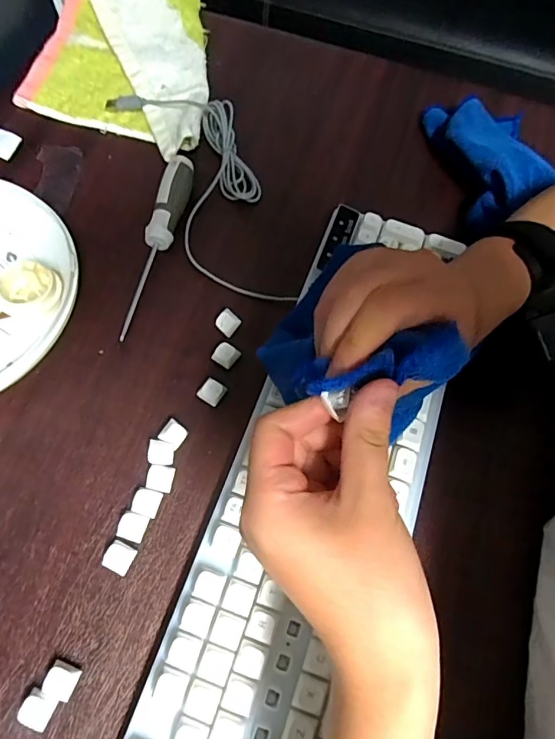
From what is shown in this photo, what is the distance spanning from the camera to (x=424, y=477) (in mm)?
322

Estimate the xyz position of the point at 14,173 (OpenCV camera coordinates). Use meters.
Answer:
(-0.249, -0.184, 0.436)

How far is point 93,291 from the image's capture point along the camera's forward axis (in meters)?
0.391

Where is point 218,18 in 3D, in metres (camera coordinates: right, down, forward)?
(-0.069, -0.393, 0.531)

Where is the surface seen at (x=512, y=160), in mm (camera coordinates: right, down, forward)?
(203, -182, 419)

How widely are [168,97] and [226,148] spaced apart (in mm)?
92

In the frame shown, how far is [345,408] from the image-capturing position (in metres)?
0.205

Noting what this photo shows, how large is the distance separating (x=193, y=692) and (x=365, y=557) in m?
0.163

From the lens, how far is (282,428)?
0.670ft

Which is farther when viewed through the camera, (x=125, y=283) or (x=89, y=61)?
(x=89, y=61)

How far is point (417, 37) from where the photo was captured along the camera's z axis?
1142 mm

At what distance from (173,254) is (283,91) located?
0.805 ft

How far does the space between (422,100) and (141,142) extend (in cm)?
29.5

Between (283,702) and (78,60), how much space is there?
59.8 cm

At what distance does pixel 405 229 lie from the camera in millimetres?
403

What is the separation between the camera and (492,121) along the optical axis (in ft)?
1.538

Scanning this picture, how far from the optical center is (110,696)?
274 millimetres

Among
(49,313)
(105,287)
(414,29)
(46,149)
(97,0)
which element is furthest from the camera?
(414,29)

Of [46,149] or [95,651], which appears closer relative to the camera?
[95,651]

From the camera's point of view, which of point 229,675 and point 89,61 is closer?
point 229,675

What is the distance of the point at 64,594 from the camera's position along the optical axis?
0.966 ft

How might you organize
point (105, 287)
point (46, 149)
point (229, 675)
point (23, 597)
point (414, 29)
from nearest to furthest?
point (229, 675), point (23, 597), point (105, 287), point (46, 149), point (414, 29)

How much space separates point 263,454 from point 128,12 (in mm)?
550
